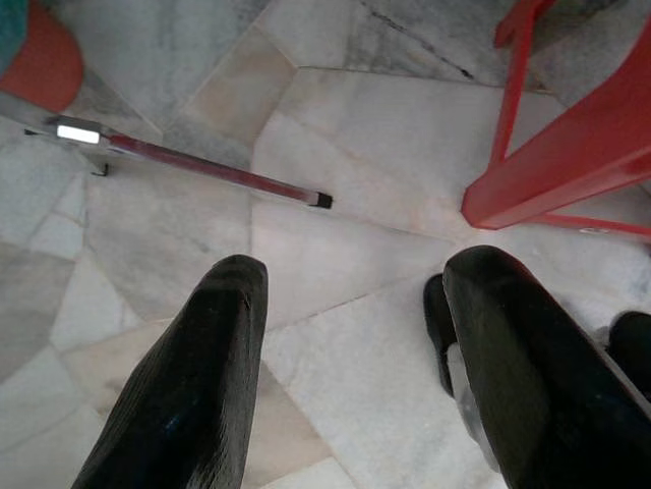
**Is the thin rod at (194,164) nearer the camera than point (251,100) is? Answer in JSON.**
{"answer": true}

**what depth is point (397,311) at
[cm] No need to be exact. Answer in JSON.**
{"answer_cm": 67}

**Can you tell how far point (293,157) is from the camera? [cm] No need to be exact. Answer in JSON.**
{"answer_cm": 69}

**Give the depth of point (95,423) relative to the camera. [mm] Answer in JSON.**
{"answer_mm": 743}

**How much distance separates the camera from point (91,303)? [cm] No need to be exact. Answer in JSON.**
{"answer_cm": 75}

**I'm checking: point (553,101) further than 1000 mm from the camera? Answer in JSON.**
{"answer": false}

